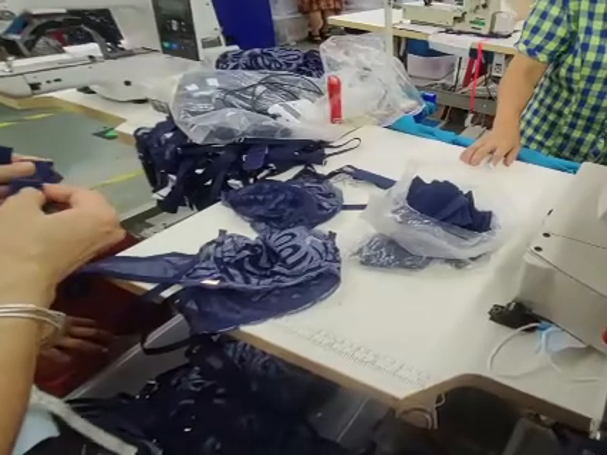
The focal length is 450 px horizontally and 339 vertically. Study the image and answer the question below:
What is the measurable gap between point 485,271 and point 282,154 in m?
0.429

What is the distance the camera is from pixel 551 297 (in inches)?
16.71

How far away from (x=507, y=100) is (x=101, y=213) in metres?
0.742

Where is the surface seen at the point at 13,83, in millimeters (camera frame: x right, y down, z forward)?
(-510, -363, 1028)

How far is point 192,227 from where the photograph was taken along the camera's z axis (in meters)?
0.697

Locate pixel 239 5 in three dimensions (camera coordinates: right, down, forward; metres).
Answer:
(-0.149, -0.718, 1.147)

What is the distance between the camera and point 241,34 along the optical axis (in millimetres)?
1190

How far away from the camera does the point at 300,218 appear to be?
66.7 centimetres

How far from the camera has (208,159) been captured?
833 millimetres

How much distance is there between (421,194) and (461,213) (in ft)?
0.227

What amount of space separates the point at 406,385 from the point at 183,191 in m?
0.604

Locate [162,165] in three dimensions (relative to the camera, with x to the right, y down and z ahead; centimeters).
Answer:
(-23.3, -15.1, 91.3)

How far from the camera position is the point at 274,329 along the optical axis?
531 millimetres

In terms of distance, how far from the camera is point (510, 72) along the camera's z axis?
82.9 cm

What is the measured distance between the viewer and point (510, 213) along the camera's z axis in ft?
1.896

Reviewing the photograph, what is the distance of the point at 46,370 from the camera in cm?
88.1
